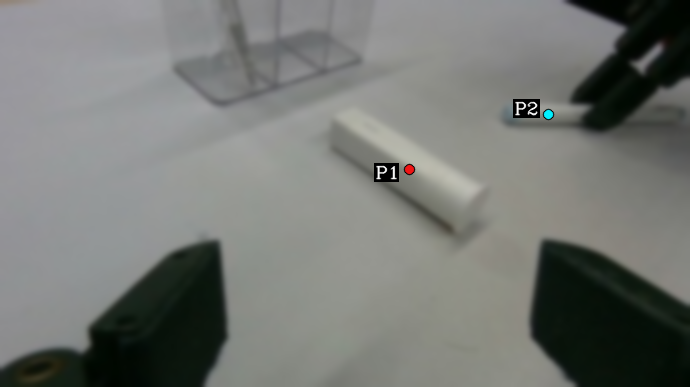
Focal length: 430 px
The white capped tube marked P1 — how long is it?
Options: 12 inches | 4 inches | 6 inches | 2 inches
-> 4 inches
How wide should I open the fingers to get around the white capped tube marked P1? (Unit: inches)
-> 1 inch
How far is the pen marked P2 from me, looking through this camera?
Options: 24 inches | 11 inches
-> 11 inches
